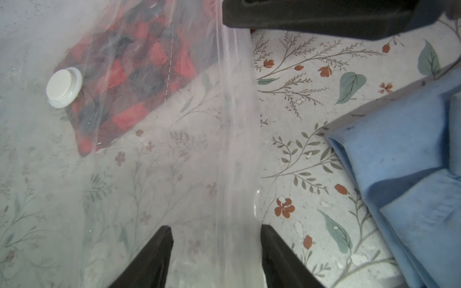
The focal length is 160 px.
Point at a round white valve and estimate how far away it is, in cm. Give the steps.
Position in the image: (64, 86)
Edge pixels: (52, 106), (74, 67)
Size in the image = √((74 − 52)² + (106 − 67)²) = 45 px
Real size ≈ 6.3 cm
Depth = focal length × real size / size in the image = 160 × 6.3 / 45 = 22.4 cm
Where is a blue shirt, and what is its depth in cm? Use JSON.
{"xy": [404, 159], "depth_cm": 12.1}
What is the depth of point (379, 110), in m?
0.134
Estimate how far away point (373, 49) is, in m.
0.147
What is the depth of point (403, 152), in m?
0.122
